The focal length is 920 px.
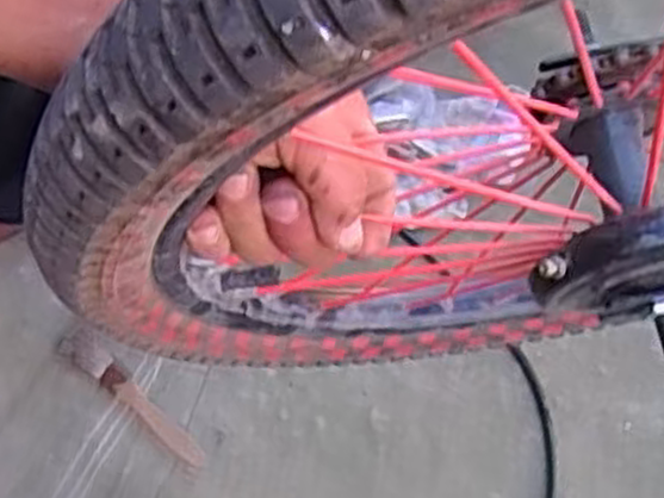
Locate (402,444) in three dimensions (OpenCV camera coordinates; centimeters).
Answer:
(5.7, 16.0, 75.4)

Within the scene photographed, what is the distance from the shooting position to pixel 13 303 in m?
0.783

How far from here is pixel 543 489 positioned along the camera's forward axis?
74.7 cm

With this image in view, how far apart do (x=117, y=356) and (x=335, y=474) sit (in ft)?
0.672

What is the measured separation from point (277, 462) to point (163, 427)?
0.098 metres

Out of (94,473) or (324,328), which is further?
(94,473)

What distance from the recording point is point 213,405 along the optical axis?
2.519 ft

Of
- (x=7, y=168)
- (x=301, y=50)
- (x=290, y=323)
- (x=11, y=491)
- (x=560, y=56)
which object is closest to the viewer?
(x=301, y=50)

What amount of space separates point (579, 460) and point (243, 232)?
499mm

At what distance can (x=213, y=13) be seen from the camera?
8.80 inches

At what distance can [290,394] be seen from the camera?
77.0 centimetres

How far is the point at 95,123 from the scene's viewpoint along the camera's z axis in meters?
0.258

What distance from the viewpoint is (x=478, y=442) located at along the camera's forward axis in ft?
2.473

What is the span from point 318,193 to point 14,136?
0.381 metres

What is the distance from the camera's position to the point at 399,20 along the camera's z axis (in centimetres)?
21.2

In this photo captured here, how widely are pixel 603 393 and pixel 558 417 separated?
4.3 centimetres

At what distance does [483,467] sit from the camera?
748 millimetres

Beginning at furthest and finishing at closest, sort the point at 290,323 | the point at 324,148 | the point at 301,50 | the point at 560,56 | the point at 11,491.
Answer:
the point at 11,491
the point at 290,323
the point at 560,56
the point at 324,148
the point at 301,50

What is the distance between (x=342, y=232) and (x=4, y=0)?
145 mm

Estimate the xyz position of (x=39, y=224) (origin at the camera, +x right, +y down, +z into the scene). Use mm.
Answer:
(-101, -8, 315)

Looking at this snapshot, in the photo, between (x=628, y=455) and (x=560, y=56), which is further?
(x=628, y=455)

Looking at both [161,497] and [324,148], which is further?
[161,497]

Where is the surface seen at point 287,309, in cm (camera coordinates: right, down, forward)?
(-2.5, 3.4, 52.1)
